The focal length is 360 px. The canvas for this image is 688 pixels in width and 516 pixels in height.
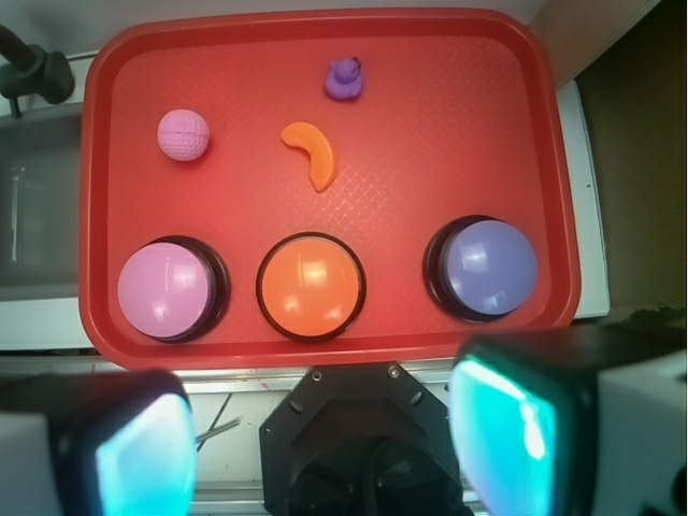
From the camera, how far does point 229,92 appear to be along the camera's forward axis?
0.305 meters

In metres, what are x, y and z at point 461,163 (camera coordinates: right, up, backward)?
(0.116, 0.086, -0.302)

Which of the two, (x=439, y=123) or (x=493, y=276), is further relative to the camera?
(x=439, y=123)

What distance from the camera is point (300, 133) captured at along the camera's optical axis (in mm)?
289

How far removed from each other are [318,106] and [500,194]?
174 mm

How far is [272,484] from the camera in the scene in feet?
0.826

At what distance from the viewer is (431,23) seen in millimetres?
304

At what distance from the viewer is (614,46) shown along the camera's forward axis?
270 mm

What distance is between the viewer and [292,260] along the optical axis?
0.845ft

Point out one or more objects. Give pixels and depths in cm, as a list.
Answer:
- orange button (311, 285): 25.5 cm

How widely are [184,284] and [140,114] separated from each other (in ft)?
0.542

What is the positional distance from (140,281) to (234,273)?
7.1 cm

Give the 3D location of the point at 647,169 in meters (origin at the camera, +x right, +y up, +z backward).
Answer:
(0.255, 0.075, -0.257)

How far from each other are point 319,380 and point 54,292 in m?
0.245

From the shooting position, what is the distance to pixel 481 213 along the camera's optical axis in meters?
0.299

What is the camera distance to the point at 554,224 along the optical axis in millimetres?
293
